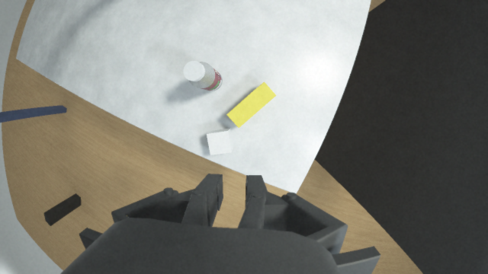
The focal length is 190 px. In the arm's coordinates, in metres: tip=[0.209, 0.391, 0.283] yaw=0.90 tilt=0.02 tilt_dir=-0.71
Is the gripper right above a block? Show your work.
Block: at (251, 104)
Going straight down, the gripper lands at: (247, 126)
Error right in the picture: about 0.009 m
Error up in the picture: about 0.048 m
Picture right, in the arm's axes = (cos(yaw), sin(yaw)) = (cos(0.90), sin(0.90)) = (0.622, 0.783)
Picture up, in the arm's axes = (-sin(yaw), cos(yaw)) = (-0.783, 0.622)
Move = error right * picture right + error up * picture up = 0.009 * (0.622, 0.783) + 0.048 * (-0.783, 0.622) = (-0.032, 0.037) m
Target = tip + move = (0.209, 0.391) + (-0.032, 0.037) = (0.177, 0.428) m
Distance to move = sqrt((-0.032)^2 + 0.037^2) = 0.049 m
Lined up (within 0.02 m)? 0.049 >= 0.02, so no
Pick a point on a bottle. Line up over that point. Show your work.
Bottle: at (207, 74)
Going straight down, the gripper lands at: (247, 126)
Error right in the picture: about -0.059 m
Error up in the picture: about 0.096 m
Picture right, in the arm's axes = (cos(yaw), sin(yaw)) = (cos(0.90), sin(0.90)) = (0.622, 0.783)
Picture up, in the arm's axes = (-sin(yaw), cos(yaw)) = (-0.783, 0.622)
Move = error right * picture right + error up * picture up = -0.059 * (0.622, 0.783) + 0.096 * (-0.783, 0.622) = (-0.112, 0.014) m
Target = tip + move = (0.209, 0.391) + (-0.112, 0.014) = (0.097, 0.405) m
Distance to move = sqrt((-0.112)^2 + 0.014^2) = 0.113 m
Lined up before moving (within 0.02 m)? 0.113 >= 0.02, so no
